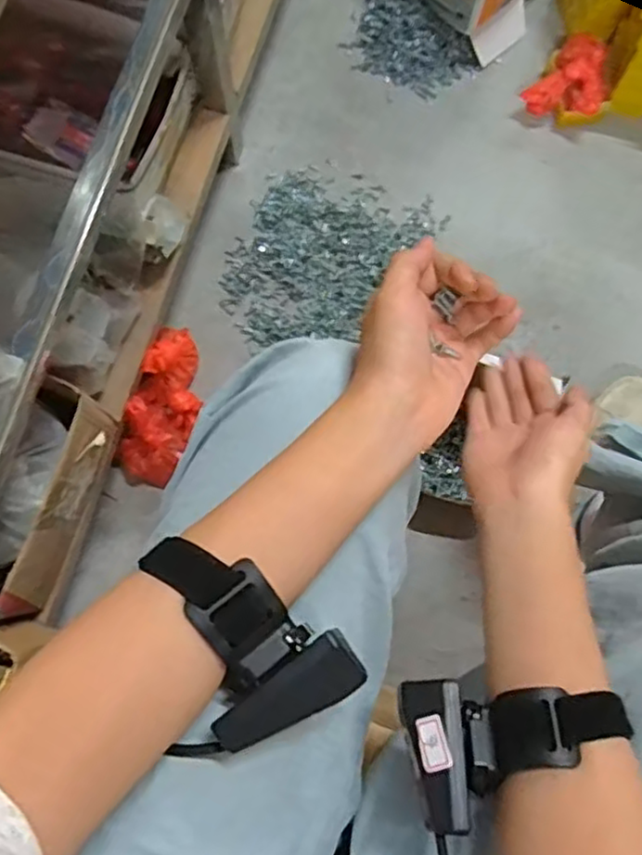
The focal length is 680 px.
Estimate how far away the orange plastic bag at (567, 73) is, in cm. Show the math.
Edge pixels: (520, 95), (606, 95)
Physical span: about 11.4 cm
Span in the image = 606 - 520 = 86 px
Distance from the camera = focal length * physical span / span in the image = 680 * 11.4 / 86 = 90.1 cm
